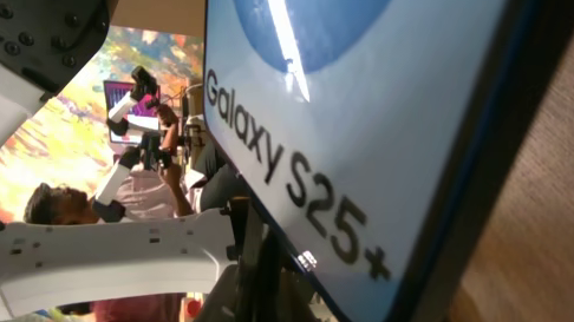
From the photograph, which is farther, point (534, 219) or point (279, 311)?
point (534, 219)

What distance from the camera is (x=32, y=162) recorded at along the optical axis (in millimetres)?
2642

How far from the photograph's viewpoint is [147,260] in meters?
0.30

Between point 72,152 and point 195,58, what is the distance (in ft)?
3.78

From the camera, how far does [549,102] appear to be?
0.832 feet

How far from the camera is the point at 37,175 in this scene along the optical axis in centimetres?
269.8

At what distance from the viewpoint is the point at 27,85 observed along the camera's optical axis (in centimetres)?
18.2

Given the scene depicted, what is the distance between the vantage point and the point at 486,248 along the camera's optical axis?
299 millimetres

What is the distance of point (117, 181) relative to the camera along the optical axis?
1.46m

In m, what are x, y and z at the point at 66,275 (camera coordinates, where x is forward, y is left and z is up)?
(0.280, 0.166, -0.087)

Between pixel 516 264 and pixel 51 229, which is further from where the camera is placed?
pixel 51 229

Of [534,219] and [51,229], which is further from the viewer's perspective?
[51,229]

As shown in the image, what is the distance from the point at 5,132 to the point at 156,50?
2425 millimetres

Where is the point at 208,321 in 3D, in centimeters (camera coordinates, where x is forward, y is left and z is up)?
(6.5, 1.3, -2.7)

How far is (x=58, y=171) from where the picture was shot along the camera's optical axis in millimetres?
2720

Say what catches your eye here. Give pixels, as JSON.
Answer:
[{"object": "phone", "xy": [358, 86]}]

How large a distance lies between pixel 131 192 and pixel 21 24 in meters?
1.70
